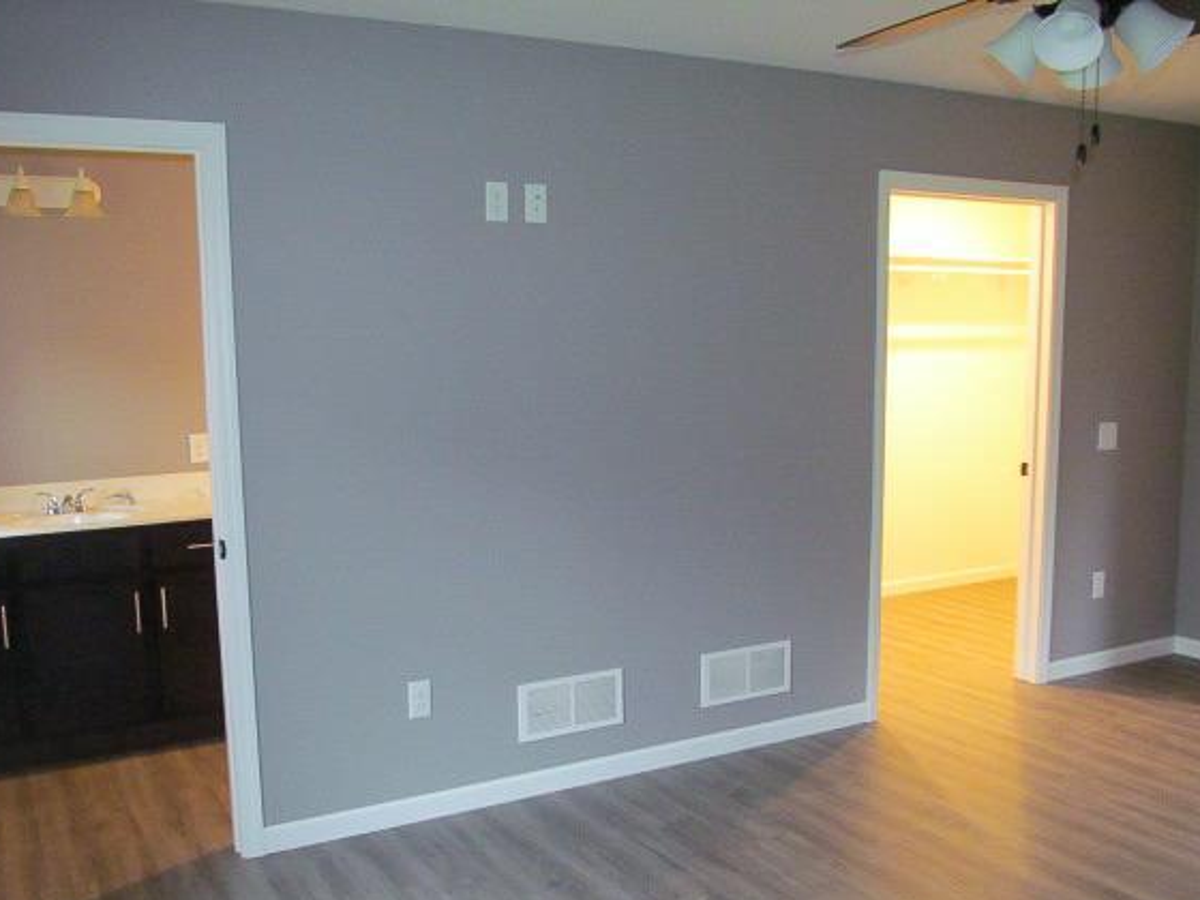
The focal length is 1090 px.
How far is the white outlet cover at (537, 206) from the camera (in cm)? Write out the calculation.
Edges: (535, 183), (535, 224)
Real size ≈ 12.9 cm
Size in the image = 224 − 183 = 41 px
Distance = focal length × real size / size in the image = 1090 × 12.9 / 41 = 343.0 cm
